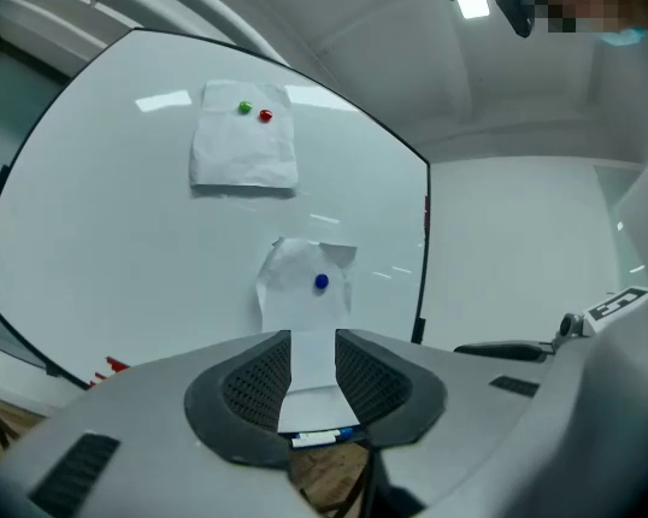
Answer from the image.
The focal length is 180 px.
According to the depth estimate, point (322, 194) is 38.1 cm from the camera.
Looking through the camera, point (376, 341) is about 8.8 cm away.
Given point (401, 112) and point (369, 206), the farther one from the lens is point (401, 112).
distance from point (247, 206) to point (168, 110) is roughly 28.9 cm
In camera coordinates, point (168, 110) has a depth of 22.8 cm.
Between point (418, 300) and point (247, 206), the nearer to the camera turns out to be point (247, 206).
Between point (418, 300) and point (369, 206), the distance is 31.3 cm.
